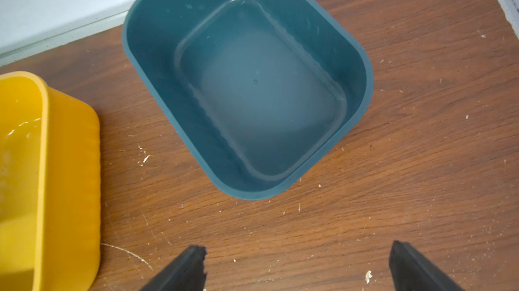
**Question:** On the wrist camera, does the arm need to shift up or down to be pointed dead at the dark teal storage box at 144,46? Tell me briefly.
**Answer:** Up, in the camera frame.

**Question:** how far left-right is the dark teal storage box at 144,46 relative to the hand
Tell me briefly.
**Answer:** Roughly 16.4 cm left.

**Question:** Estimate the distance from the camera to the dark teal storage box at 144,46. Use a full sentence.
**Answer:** The dark teal storage box at 144,46 sits about 23.6 cm away.

